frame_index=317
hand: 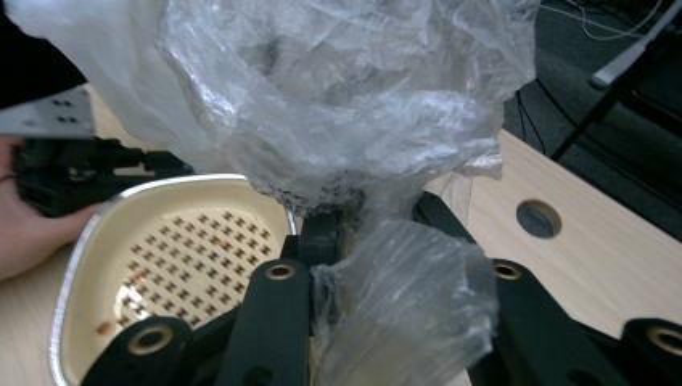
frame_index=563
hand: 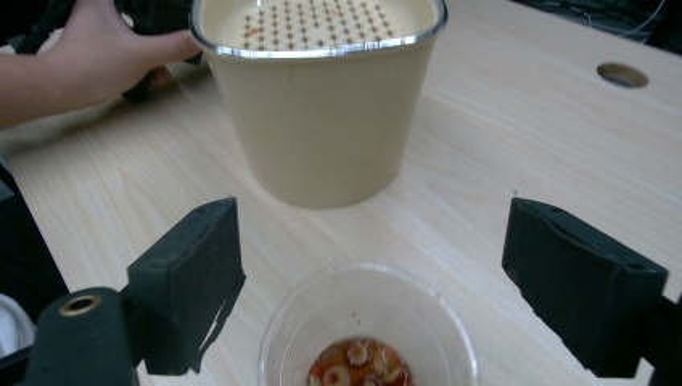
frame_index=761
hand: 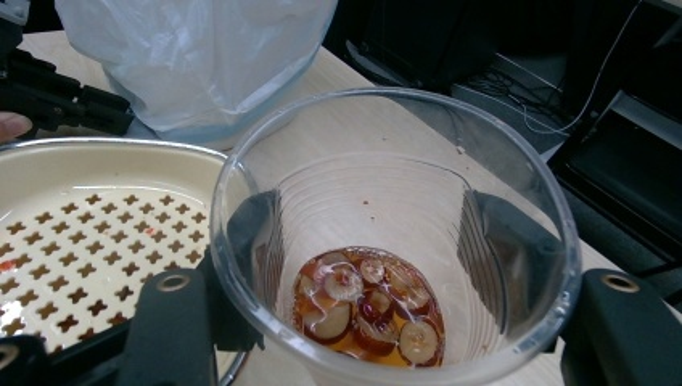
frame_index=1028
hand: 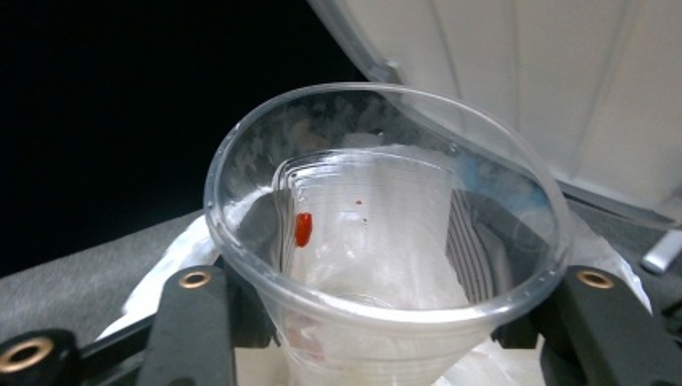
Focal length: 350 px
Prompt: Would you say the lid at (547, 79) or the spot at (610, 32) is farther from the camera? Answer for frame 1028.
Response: lid at (547, 79)

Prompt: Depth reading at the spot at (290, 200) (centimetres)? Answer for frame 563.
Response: 26.5

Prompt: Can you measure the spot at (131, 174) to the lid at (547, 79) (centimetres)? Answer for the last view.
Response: 114.2

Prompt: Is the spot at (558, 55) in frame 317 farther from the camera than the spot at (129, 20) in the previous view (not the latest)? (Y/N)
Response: Y

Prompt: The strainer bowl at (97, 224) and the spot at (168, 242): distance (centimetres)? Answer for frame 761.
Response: 3.7

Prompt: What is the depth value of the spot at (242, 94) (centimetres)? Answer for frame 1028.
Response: 104.8

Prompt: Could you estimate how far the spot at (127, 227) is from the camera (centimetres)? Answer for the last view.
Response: 114.9

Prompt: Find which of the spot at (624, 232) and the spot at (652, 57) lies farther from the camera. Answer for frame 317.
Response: spot at (652, 57)

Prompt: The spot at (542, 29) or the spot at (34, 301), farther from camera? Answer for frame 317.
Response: spot at (542, 29)

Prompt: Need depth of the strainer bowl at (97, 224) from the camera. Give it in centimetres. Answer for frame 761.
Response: 18.0

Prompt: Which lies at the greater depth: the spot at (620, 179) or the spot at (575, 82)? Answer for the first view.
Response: spot at (575, 82)

